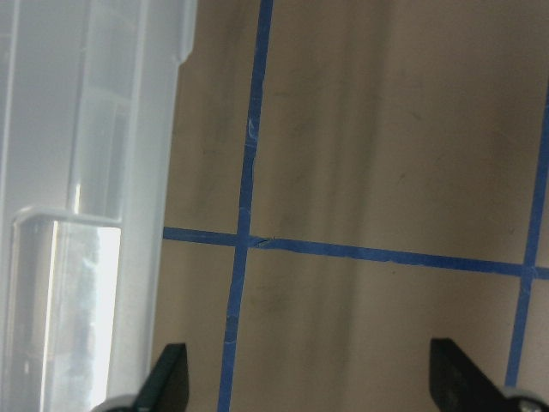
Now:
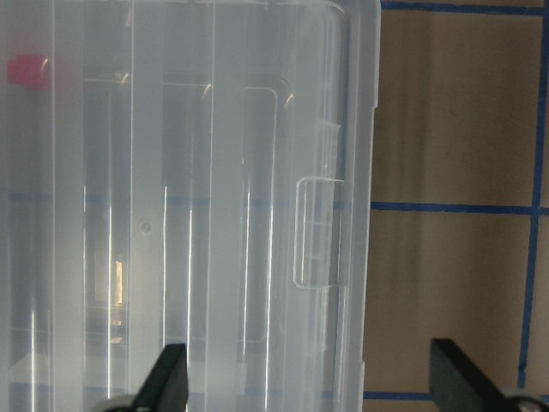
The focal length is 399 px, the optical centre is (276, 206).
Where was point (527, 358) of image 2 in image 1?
out of view
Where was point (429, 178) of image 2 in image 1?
[374, 210]
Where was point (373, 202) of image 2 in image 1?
[285, 241]
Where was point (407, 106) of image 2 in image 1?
[348, 100]
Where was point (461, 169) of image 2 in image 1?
[423, 201]
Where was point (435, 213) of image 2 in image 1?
[379, 263]
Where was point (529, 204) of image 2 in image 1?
[520, 261]
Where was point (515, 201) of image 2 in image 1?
[500, 254]
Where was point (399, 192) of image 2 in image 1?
[327, 228]
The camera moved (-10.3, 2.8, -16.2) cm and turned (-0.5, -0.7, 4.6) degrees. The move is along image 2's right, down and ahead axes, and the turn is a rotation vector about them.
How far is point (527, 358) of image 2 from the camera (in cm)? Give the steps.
Same point in image 1: out of view, so can't triangulate
Depth ≈ 50.0 cm
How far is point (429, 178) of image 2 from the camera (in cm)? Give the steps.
Same point in image 1: (374, 210)
Lens distortion: small
Without the rotation = (374, 210) rotated by (0.5, 0.7, -4.6) degrees = (379, 198)
Parallax in x = 379 - 429 = -50 px
Pixels from centre = 379 - 276 = 103 px
Depth = (focal length × move right - pixels from centre × move ahead) / parallax = (399 × (-10.3) - 103 × (-16.2)) / (-50) = (-4109.7 - (-1668.6)) / (-50) = -2441.1 / (-50) = 48.8 cm
